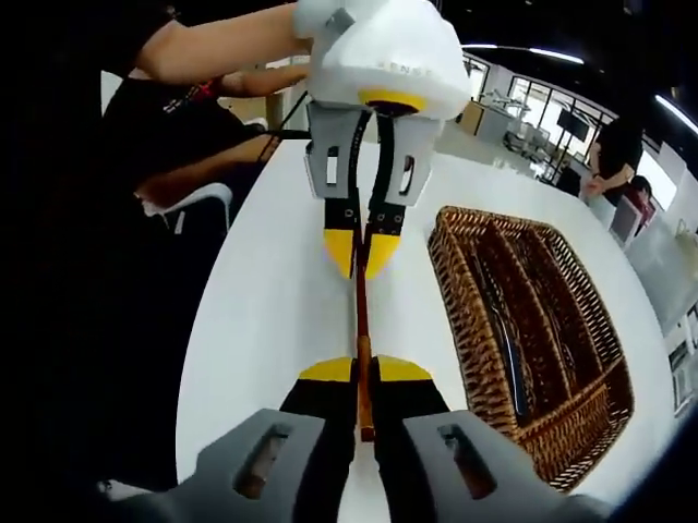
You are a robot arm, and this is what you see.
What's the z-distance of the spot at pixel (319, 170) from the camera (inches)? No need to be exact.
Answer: about 5 inches
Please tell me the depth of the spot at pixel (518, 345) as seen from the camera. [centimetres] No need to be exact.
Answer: about 19 centimetres
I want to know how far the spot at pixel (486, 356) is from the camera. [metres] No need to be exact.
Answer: about 0.15 metres
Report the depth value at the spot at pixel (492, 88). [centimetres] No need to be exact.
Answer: about 372 centimetres
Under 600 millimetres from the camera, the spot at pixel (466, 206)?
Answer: yes
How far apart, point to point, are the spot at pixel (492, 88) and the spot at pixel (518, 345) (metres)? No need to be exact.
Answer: about 6.05 metres
